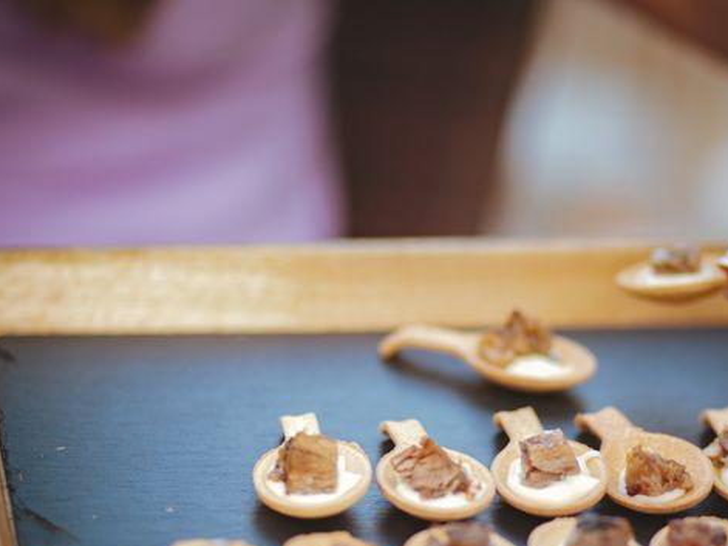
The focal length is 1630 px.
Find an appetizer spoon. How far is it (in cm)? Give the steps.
Pixel: (501, 376)
Edge pixels: (384, 337), (592, 375)
Apparent span = √((592 - 384)² + (375 - 337)²) = 211 px
True span ≈ 8.2 cm
Depth = focal length · true span / apparent span = 1630 · 8.2 / 211 = 63.3 cm
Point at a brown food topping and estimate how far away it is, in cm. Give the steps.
Pixel: (430, 470)
Edge pixels: (396, 455), (469, 489)
Apparent span = √((469 - 396)² + (489 - 455)²) = 81 px
True span ≈ 2.7 cm
Depth = focal length · true span / apparent span = 1630 · 2.7 / 81 = 54.3 cm
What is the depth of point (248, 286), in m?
0.66
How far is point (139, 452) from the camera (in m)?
0.57
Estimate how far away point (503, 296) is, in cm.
67.2
